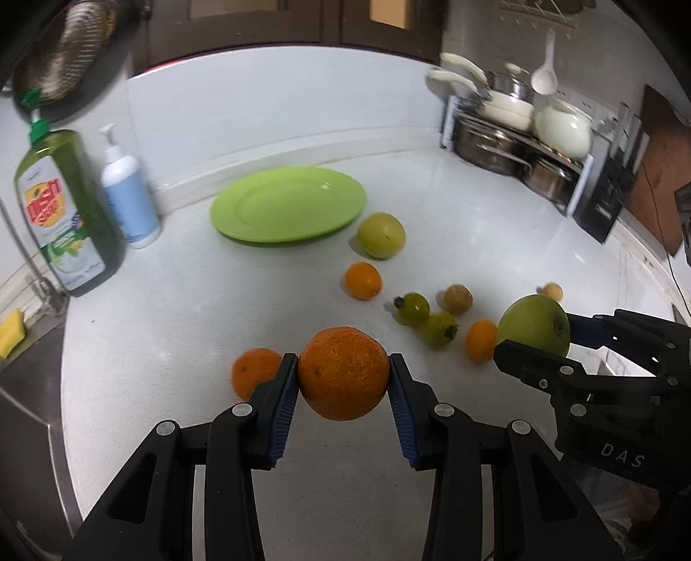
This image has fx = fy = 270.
[INFO] the surface at (x=374, y=395) distance from viewpoint: 10.1 centimetres
[INFO] closest to lens, the surface at (x=245, y=213) or the white counter at (x=173, y=310): the white counter at (x=173, y=310)
[INFO] range to the surface at (x=288, y=282): 26.3 centimetres
[INFO] depth at the surface at (x=170, y=115): 27.0 centimetres
